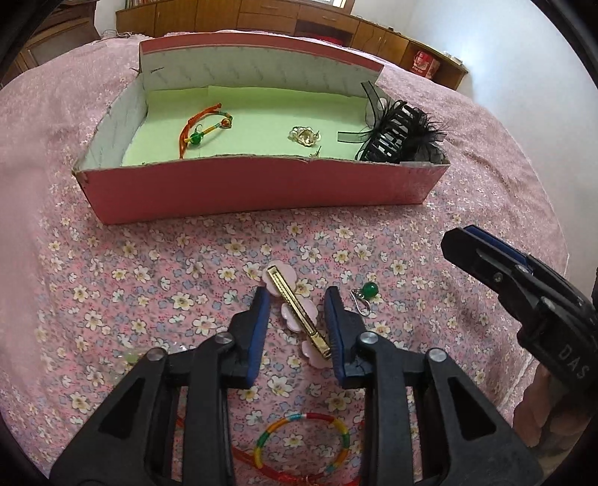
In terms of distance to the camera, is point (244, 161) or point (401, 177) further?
point (401, 177)

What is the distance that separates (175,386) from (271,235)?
0.10 meters

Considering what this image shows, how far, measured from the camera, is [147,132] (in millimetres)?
169

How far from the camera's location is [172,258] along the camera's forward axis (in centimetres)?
12.0

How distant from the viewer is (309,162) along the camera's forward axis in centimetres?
11.4

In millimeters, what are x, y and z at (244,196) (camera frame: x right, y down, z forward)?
(-29, -24, 128)

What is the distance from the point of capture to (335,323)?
88mm

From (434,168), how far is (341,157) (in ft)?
0.28

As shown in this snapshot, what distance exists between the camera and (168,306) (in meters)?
0.10

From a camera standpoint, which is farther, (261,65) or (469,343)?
(261,65)

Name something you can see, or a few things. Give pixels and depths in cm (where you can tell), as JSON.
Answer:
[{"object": "pink cardboard box", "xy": [262, 186], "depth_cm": 12.4}, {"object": "gold earring", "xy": [304, 136], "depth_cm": 20.2}, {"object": "orange cord bracelet", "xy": [203, 128]}, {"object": "flowered bedspread", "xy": [150, 269], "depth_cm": 11.3}, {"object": "hair clip", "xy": [296, 312], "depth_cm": 11.2}, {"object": "green bead earring", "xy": [364, 297], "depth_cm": 12.8}]

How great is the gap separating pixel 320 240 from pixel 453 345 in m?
0.12

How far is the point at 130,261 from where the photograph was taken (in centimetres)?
11.1

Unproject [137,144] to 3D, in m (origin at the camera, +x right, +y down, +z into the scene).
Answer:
(-0.141, -0.084, 0.158)

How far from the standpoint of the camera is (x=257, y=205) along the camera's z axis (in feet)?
0.46

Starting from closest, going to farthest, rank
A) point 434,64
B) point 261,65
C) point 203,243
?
point 203,243 → point 261,65 → point 434,64

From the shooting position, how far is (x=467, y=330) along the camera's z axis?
12.4cm

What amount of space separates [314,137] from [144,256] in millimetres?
175
